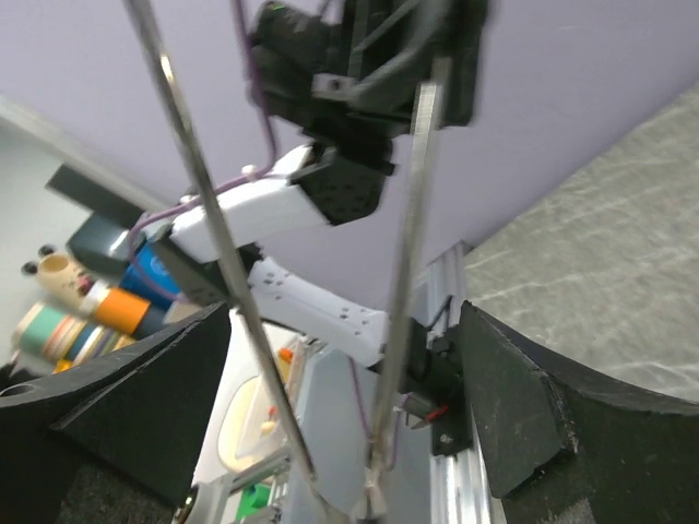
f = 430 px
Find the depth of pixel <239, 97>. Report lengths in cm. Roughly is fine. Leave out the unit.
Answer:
66
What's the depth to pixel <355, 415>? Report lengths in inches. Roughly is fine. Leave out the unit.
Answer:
32
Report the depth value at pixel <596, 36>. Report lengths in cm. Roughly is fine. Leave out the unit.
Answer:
57
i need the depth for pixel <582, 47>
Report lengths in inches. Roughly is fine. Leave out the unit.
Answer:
23
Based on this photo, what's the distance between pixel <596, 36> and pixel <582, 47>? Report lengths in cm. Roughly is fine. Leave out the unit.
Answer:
2
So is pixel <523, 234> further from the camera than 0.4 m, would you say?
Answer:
Yes.
